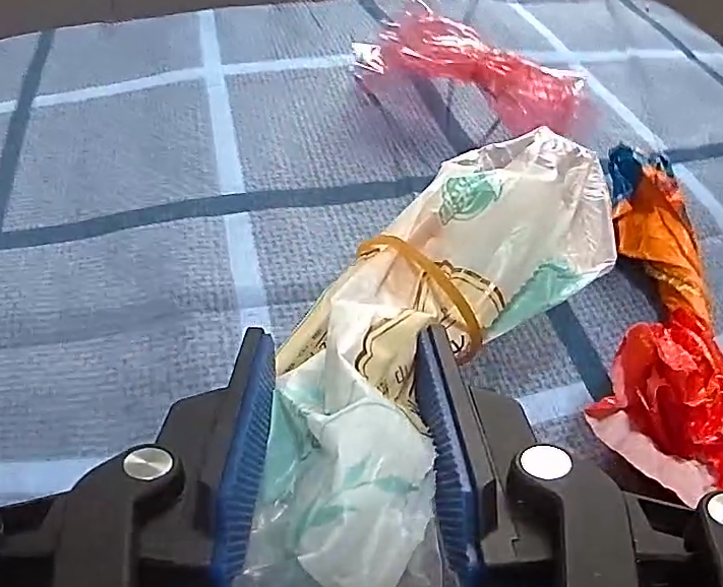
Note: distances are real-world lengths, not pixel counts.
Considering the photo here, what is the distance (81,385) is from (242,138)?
0.134 metres

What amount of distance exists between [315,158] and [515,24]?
18.9 cm

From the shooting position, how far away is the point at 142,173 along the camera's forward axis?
0.250 m

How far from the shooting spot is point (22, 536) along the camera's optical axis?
6.7 cm

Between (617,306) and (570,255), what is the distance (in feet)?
0.257

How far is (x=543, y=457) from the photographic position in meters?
0.081

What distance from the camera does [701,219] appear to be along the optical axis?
0.821ft

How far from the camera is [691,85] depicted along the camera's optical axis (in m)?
0.333

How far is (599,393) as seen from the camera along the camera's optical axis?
0.193 meters

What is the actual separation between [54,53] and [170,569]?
34.3 centimetres

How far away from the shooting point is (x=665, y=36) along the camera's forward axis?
37.7 centimetres

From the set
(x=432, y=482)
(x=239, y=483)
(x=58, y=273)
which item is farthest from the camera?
(x=58, y=273)

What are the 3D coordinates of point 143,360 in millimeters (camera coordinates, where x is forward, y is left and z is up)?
(190, 68, -23)

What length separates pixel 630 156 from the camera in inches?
9.34

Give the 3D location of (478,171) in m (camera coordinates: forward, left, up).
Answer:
(0.147, -0.028, 0.029)

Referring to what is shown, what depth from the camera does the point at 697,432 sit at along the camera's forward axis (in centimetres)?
15.7

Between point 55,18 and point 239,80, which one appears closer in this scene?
point 239,80

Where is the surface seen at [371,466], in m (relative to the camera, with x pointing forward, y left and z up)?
(0.099, -0.002, -0.028)

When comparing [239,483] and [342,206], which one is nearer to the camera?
[239,483]

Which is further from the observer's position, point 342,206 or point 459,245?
point 342,206

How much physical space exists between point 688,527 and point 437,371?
5.0cm

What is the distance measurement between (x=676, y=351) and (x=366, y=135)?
0.166m

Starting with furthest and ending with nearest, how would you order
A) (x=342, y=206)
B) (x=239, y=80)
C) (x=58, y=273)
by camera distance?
(x=239, y=80) > (x=342, y=206) > (x=58, y=273)
